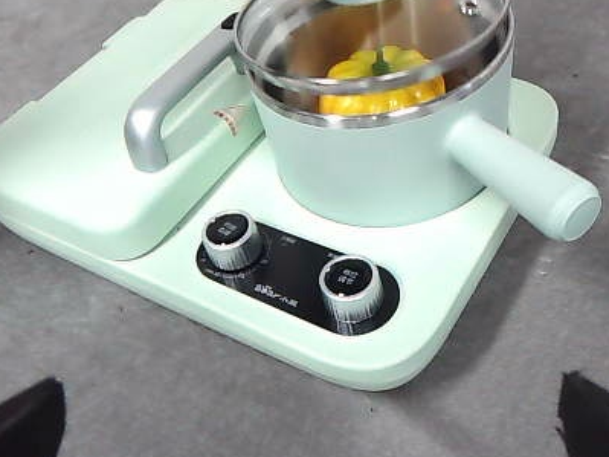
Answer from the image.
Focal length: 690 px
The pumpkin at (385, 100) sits 260 millimeters from the gripper's fingertips.
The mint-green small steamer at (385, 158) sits 264 millimeters from the gripper's fingertips.
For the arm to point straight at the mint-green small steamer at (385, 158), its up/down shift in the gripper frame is 25 millimeters down.
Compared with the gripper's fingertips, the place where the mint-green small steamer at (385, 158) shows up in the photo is higher.
